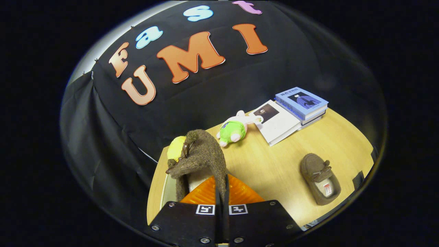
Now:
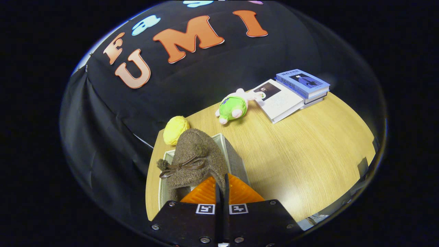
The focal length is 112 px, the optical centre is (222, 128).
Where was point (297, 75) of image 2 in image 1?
[296, 94]
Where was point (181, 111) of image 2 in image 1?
[184, 131]
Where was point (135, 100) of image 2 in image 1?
[141, 116]
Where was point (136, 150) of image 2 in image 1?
[140, 163]
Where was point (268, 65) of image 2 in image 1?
[268, 84]
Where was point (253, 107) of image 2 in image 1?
[252, 130]
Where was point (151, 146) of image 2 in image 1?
[155, 160]
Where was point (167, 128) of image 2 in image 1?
[171, 146]
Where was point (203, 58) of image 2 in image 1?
[205, 78]
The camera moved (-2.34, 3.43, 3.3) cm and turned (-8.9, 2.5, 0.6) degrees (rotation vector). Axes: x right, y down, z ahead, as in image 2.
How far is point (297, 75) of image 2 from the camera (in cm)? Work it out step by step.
Match in image 1: (296, 94)
Lens distortion: too large to triangulate
Depth ≈ 41.8 cm
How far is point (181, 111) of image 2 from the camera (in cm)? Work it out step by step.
Match in image 1: (184, 131)
Lens distortion: small
Corrected for the turn = (184, 131) rotated by (8.9, -2.5, -0.6) degrees = (178, 114)
Disparity in x = 178 − 181 = -3 px, too small to triangulate
Depth ≈ 79.4 cm
